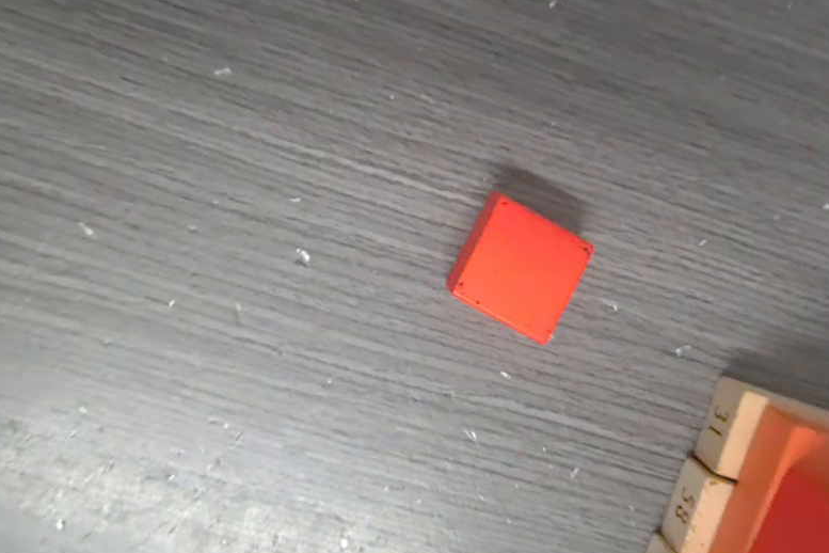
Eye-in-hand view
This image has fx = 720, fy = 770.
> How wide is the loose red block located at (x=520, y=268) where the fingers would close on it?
1.3 inches
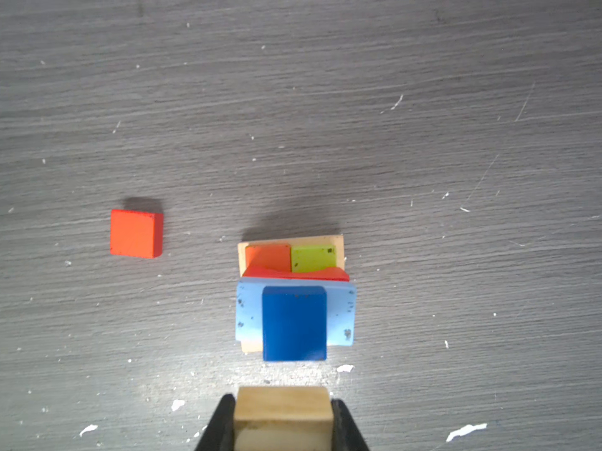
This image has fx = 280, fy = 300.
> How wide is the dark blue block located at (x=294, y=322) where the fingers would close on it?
1.1 inches
